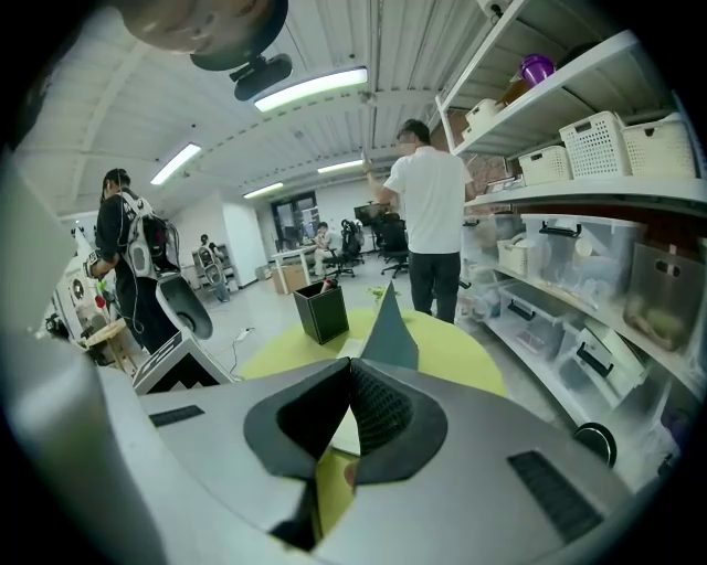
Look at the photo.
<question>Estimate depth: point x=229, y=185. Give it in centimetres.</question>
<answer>about 348 centimetres</answer>
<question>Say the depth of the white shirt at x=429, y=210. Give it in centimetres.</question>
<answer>about 84 centimetres</answer>
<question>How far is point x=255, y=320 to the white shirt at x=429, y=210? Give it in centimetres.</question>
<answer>about 237 centimetres</answer>
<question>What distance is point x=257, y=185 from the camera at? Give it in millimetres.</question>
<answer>about 3884 millimetres</answer>
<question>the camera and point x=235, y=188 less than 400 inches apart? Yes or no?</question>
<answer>yes</answer>
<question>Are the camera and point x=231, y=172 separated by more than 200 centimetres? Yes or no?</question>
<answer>yes</answer>
